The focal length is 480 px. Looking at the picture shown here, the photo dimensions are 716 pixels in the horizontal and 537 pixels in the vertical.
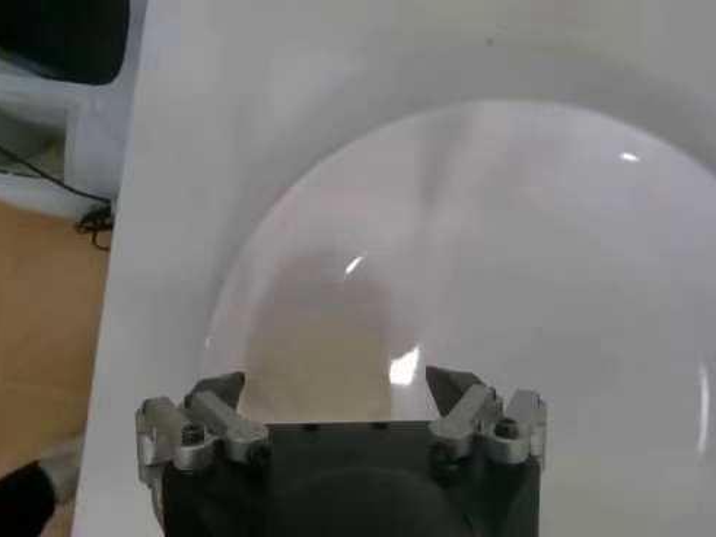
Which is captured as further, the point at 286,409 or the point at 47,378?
the point at 47,378

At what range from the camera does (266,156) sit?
27.4 centimetres

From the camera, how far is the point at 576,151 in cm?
26.5

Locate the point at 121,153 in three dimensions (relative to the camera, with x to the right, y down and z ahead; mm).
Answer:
(-396, -191, 783)

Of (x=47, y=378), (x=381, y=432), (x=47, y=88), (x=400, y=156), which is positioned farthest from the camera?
(x=47, y=378)

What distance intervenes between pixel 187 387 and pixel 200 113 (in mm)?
157

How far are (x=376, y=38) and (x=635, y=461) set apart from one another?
10.92 inches

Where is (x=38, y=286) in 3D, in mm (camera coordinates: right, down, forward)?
(-710, 40, 1023)

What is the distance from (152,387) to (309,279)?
0.109 m

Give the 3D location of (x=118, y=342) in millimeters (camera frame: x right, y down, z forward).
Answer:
(-137, 42, 266)

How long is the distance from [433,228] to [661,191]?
12.3 cm

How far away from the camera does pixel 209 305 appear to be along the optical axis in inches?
10.59

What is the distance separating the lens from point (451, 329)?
272 mm

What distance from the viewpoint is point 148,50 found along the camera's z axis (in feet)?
0.895

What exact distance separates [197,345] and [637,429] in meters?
0.250

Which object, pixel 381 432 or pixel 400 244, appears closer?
pixel 381 432

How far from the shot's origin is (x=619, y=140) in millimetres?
264

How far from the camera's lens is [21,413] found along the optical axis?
102.1cm

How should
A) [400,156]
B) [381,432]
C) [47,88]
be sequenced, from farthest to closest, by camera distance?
[47,88], [400,156], [381,432]

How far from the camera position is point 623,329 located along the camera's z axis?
0.276 meters

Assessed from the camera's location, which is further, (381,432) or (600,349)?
(600,349)

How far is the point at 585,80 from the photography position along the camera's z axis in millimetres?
283

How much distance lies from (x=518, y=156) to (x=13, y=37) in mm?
753
